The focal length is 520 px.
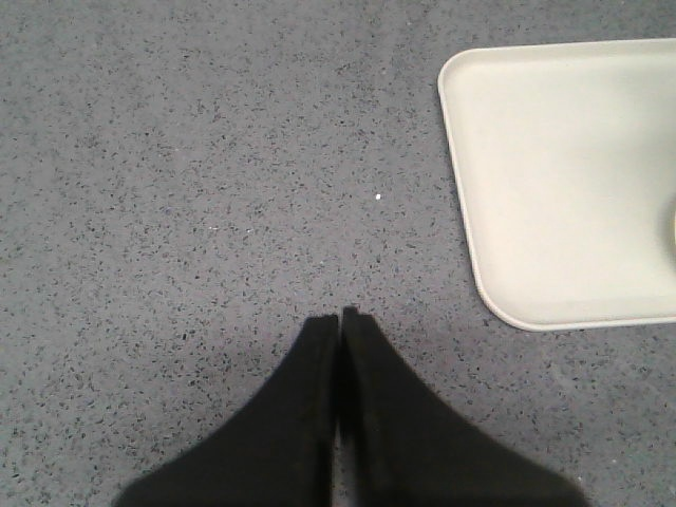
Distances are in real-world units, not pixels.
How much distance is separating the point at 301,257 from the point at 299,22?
0.216 m

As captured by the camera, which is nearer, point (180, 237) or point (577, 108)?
point (180, 237)

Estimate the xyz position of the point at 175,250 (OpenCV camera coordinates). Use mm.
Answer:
(-107, 14, 340)

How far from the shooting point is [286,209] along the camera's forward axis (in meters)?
0.354

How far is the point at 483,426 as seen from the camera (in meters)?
0.291

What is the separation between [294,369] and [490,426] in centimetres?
23.2

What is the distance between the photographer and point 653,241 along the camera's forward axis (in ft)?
1.111

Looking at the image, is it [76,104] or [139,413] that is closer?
[139,413]

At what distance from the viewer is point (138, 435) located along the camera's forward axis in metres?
0.289

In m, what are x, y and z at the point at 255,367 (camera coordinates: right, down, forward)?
(-0.049, 0.081, 0.306)

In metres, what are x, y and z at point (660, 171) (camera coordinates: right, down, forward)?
(0.224, -0.041, 0.363)

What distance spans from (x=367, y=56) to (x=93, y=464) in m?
0.337

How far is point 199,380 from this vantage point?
11.90 inches

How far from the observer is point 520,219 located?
1.139 ft

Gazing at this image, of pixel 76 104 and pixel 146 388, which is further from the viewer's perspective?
pixel 76 104

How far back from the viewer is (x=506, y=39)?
425mm

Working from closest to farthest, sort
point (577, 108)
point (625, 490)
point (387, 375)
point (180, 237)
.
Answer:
point (387, 375) < point (625, 490) < point (180, 237) < point (577, 108)

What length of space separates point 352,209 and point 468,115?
0.118 metres

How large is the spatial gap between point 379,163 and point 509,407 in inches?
7.07

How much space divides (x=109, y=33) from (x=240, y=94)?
0.430 feet

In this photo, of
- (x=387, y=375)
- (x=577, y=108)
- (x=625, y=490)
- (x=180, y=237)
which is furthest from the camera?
(x=577, y=108)

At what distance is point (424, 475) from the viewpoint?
0.200 feet

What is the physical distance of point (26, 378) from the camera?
0.996 ft
